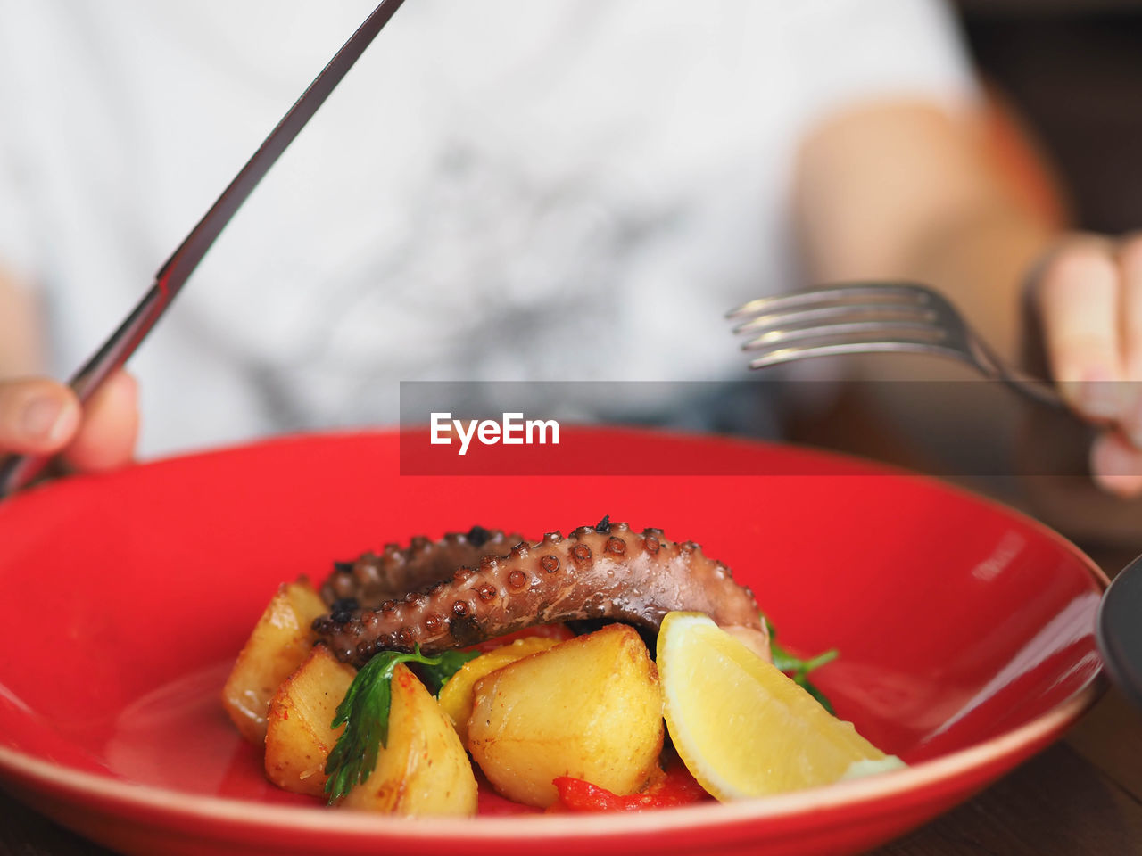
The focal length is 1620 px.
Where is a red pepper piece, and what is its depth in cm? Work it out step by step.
Pixel: (635, 802)
Endpoints: (549, 810), (704, 790)
Span in the image = √((704 − 549)² + (810 − 790)²) = 156 px
Physical span ≈ 3.5 cm
Distance = focal length × physical span / span in the image = 1620 × 3.5 / 156 = 36.3 cm
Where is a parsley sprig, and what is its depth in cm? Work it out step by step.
Pixel: (376, 712)
Endpoints: (326, 794), (445, 651)
Span in the image = √((445 − 326)² + (794 − 651)²) = 186 px
Physical span ≈ 4.2 cm
Distance = focal length × physical span / span in the image = 1620 × 4.2 / 186 = 36.6 cm
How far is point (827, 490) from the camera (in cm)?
50.5
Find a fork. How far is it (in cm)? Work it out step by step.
Pixel: (873, 330)
Endpoints: (729, 312), (1053, 387)
Span in the image = √((1053 − 729)² + (387 − 312)²) = 333 px
Physical span ≈ 10.4 cm
Distance = focal length × physical span / span in the image = 1620 × 10.4 / 333 = 50.6 cm
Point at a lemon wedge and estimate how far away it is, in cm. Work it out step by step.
Pixel: (749, 717)
Endpoints: (657, 655), (880, 771)
Span in the image = √((880 − 657)² + (771 − 655)²) = 251 px
Physical span ≈ 5.6 cm
Distance = focal length × physical span / span in the image = 1620 × 5.6 / 251 = 36.1 cm
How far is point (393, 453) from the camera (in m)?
0.537
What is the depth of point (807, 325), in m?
0.513
